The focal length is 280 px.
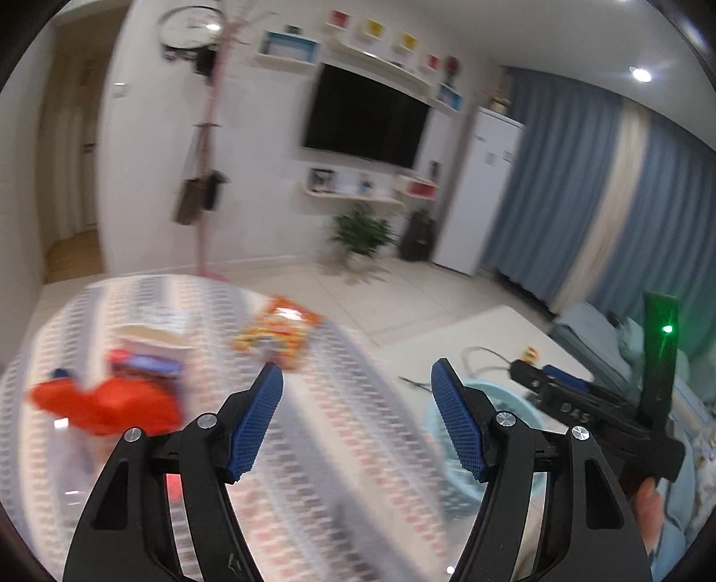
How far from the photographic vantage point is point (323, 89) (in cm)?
138.9

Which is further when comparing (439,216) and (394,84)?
(439,216)

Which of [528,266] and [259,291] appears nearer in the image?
[259,291]

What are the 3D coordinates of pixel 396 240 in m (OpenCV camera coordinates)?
(0.369, -0.538, 2.589)

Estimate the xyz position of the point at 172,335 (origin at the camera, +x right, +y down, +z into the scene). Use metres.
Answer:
(-0.170, 0.036, 0.209)

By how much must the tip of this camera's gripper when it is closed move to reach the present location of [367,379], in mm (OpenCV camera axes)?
(12, 66, 192)

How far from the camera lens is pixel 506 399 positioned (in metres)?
0.467

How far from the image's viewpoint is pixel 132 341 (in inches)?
7.51

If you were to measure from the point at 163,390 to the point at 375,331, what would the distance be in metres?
1.461

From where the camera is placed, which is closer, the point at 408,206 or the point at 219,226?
the point at 219,226

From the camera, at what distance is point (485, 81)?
2007 mm

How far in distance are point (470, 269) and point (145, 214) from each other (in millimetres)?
2791

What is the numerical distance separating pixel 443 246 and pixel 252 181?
6.058 ft

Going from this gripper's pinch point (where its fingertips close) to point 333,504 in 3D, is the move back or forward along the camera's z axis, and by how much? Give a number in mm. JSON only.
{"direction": "forward", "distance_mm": 59}

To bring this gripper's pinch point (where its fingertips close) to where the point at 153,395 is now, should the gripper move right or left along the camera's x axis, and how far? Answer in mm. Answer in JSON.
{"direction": "left", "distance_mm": 162}

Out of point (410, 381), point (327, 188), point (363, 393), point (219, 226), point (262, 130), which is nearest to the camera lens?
point (363, 393)

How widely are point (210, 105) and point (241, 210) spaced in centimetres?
75.4

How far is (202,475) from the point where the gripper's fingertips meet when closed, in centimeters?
9.0

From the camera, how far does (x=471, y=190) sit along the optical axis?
7.429 ft

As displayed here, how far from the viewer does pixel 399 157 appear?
2008 millimetres

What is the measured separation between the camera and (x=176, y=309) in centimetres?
32.4

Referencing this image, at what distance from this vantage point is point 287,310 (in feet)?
1.220

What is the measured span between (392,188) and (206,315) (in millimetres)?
2178

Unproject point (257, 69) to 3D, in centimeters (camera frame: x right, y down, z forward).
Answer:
(-60.3, -135.9, 114.3)

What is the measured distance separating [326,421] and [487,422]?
0.730ft

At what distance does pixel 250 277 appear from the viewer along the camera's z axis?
5.887 ft

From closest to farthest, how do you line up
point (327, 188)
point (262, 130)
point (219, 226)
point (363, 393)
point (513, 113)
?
point (363, 393)
point (262, 130)
point (219, 226)
point (327, 188)
point (513, 113)
